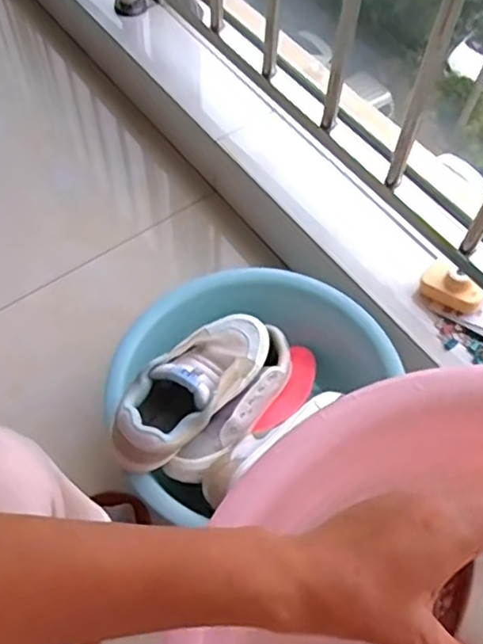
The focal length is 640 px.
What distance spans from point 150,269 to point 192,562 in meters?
0.798

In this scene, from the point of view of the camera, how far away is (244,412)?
782 millimetres

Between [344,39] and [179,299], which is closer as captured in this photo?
[344,39]

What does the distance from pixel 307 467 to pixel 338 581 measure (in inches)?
5.76

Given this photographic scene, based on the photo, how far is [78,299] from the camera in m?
1.007

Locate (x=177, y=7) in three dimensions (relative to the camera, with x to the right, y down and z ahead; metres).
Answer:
(-0.102, -0.498, 1.023)

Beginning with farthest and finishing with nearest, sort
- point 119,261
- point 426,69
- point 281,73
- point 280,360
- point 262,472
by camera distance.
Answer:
point 119,261, point 281,73, point 280,360, point 426,69, point 262,472

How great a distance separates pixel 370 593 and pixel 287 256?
3.713 ft

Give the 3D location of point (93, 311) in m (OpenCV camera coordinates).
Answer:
(-0.240, -0.016, 1.013)

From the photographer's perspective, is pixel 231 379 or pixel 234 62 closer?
pixel 231 379

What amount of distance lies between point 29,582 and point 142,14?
3.655ft

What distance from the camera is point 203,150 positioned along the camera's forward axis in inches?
51.55

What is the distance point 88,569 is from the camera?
0.287 meters

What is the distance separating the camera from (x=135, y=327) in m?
0.825

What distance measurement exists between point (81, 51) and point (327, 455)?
53.07 inches

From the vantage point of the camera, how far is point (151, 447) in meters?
0.669

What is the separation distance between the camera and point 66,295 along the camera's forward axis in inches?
39.41

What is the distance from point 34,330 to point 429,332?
0.584 meters

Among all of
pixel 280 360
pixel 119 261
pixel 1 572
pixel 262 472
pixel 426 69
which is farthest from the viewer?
pixel 119 261

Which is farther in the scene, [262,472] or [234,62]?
[234,62]

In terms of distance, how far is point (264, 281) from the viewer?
0.883 metres

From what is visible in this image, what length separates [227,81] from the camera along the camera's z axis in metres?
1.259

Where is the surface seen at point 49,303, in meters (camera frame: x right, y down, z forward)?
(-0.305, -0.029, 0.993)
